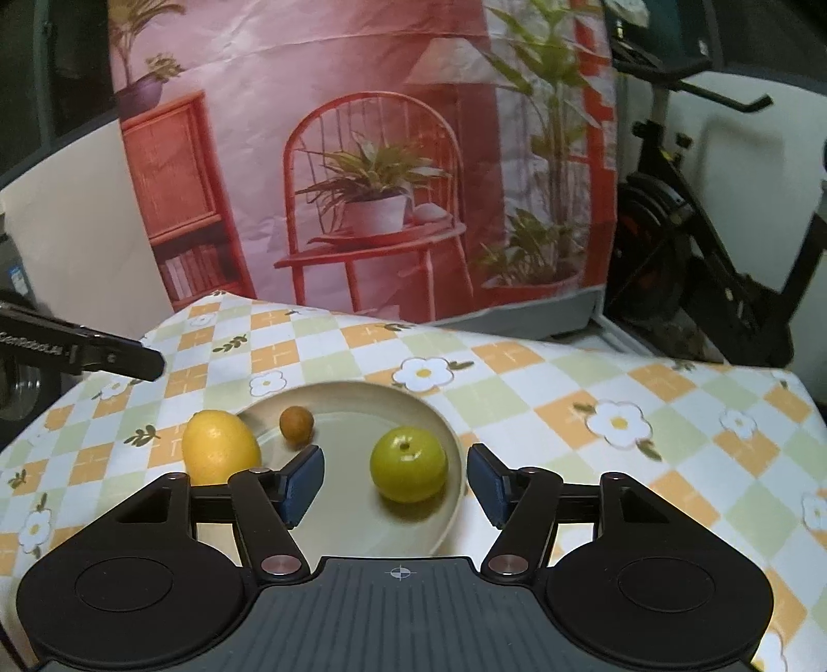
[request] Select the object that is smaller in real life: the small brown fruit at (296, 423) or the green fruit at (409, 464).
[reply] small brown fruit
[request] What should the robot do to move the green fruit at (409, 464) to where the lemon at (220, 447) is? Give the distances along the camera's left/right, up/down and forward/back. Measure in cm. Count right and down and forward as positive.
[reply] (-12.1, -0.4, 0.9)
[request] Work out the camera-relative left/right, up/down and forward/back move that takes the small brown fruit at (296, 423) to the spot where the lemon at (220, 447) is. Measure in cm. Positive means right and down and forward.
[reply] (-3.9, 1.0, -5.2)
